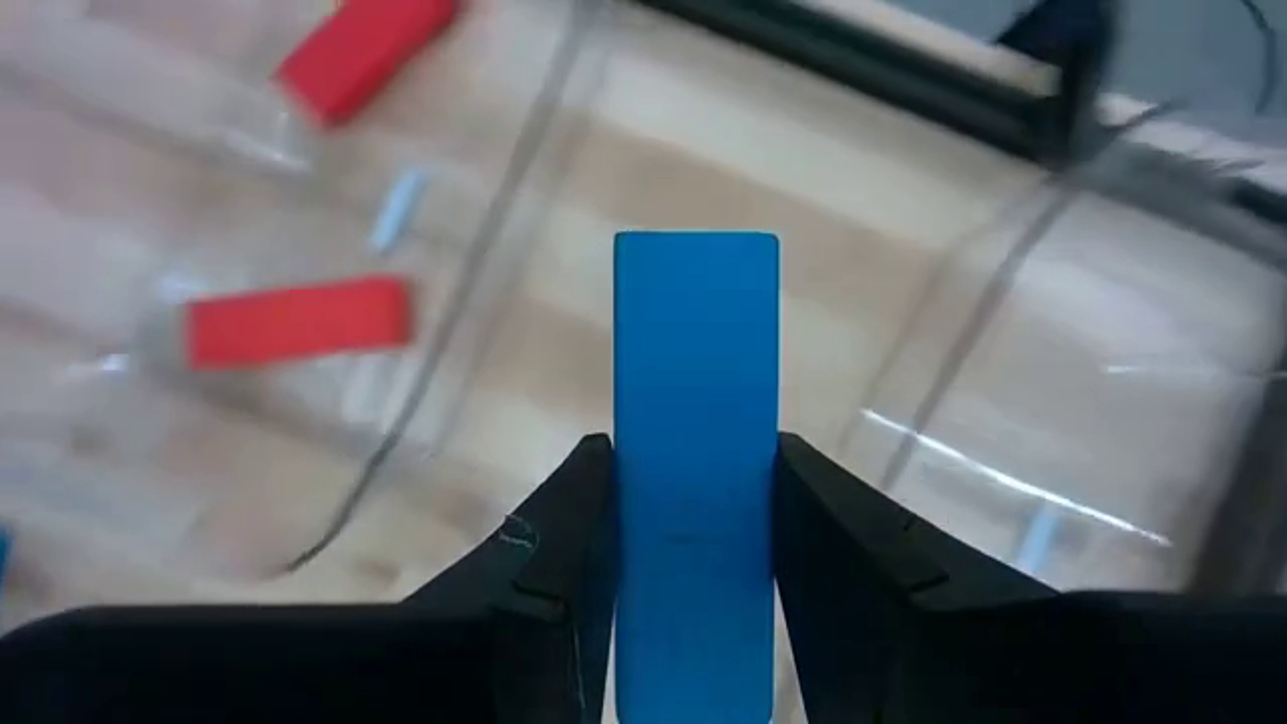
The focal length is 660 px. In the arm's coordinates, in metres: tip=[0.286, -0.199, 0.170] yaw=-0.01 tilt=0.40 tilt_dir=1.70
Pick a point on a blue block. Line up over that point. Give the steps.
Blue block: at (696, 403)
Spot straight below the gripper: (702, 467)
Gap right in the image ~ -0.001 m
Gap up in the image ~ 0.012 m
Image right, in the arm's axes = (cos(yaw), sin(yaw)) = (cos(-0.01), sin(-0.01)) = (1.000, -0.010)
Image up, in the arm's axes = (-sin(yaw), cos(yaw)) = (0.010, 1.000)
Move = gap right * image right + gap up * image up = -0.001 * (1.000, -0.010) + 0.012 * (0.010, 1.000) = (-0.001, 0.012) m
Goal = tip + move = (0.286, -0.199) + (-0.001, 0.012) = (0.285, -0.187) m
Distance to move = sqrt((-0.001)**2 + 0.012**2) = 0.012 m
Lined up to begin with (within 0.02 m)? 0.012 < 0.02, so yes
